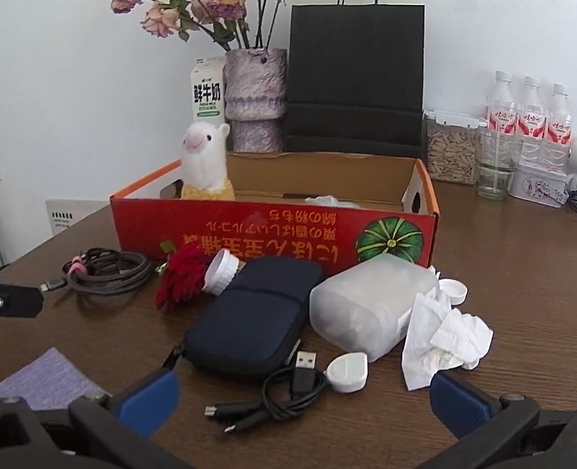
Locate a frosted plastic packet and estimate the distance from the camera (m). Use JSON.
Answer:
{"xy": [370, 303], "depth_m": 0.247}

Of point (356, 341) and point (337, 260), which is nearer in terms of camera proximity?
point (356, 341)

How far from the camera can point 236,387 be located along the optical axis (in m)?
0.236

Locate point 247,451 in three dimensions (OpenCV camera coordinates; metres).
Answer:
(-0.024, 0.120, 0.191)

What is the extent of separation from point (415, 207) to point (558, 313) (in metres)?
0.214

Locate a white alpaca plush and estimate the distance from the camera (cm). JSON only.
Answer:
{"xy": [206, 163], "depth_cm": 40.9}

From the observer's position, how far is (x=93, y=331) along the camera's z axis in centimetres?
29.1

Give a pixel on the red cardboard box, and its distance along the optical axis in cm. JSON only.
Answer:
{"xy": [274, 230], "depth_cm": 35.3}

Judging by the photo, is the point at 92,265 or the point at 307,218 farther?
the point at 92,265

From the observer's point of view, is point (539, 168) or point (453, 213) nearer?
point (453, 213)

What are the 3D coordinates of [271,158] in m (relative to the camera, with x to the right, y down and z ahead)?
(-0.026, -0.112, 0.563)

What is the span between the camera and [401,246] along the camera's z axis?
1.085 feet

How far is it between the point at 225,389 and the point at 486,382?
0.178 m

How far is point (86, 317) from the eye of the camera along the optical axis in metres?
0.311

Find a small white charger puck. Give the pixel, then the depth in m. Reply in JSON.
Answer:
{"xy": [346, 373], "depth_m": 0.229}

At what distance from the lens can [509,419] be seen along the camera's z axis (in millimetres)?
67

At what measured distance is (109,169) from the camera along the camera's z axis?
108.2cm

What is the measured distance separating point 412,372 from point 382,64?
22.42 inches

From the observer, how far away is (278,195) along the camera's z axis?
0.584 metres

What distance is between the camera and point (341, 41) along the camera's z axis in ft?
2.122

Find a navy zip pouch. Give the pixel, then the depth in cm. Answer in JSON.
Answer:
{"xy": [258, 313], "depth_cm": 26.2}

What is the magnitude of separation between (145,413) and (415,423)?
6.70 inches

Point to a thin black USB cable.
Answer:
(274, 399)
